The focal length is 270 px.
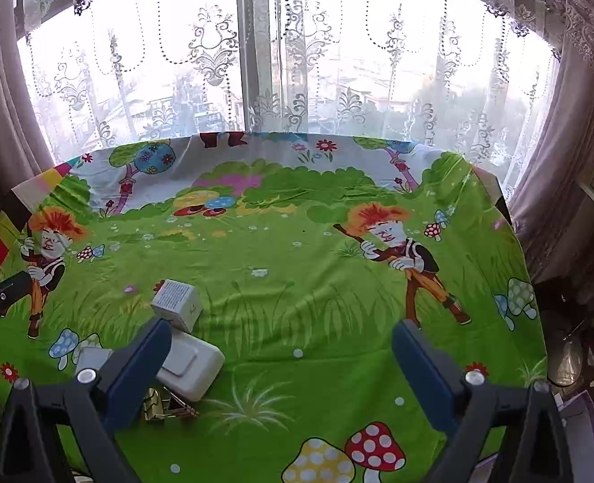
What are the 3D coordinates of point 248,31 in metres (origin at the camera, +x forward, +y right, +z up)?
(0.477, -0.102, 0.475)

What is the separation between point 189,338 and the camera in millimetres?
254

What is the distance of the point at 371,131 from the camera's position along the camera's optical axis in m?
0.612

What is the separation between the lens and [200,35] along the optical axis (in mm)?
464

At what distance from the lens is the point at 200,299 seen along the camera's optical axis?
31.7cm

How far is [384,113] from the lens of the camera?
58.8 cm

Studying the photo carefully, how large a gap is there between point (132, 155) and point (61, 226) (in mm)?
235

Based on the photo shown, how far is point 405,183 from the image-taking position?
0.513 m

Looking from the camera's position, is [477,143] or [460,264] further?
[477,143]

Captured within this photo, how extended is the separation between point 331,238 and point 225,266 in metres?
0.160

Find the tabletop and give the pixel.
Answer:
(300, 275)

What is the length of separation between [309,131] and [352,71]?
0.180m

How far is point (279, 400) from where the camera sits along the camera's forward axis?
23.2 cm

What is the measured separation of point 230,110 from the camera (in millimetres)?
611

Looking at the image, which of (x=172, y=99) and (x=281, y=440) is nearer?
(x=281, y=440)

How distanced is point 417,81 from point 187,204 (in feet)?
1.969

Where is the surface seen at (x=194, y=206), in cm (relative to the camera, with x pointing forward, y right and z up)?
(46.7, -18.4, 6.3)

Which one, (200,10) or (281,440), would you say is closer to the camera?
(281,440)
